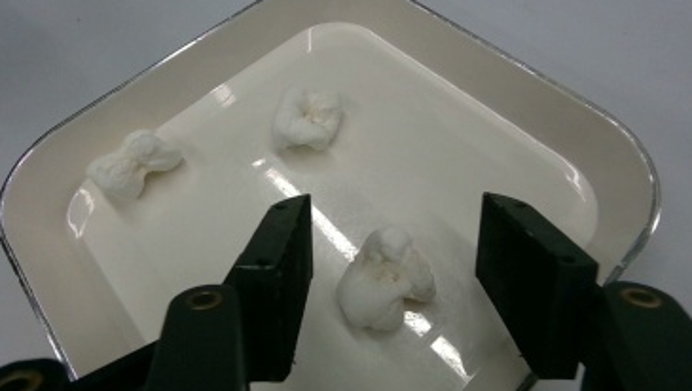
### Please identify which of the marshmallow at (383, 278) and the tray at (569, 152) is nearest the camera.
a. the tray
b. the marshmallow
b.

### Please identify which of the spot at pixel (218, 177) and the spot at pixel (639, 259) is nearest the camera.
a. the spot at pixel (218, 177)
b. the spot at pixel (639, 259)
b.

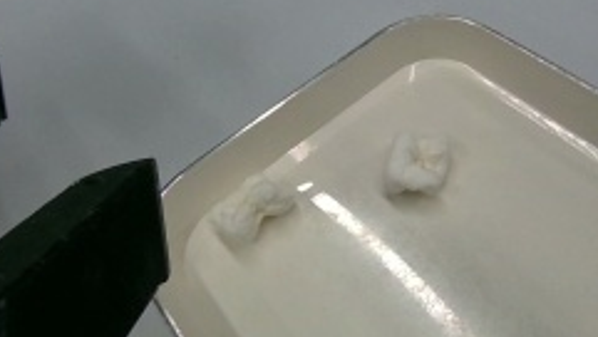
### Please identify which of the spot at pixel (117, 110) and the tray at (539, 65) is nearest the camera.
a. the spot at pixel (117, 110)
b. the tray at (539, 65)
b.

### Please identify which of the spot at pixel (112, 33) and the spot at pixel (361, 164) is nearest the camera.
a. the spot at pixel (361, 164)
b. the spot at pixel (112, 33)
a.

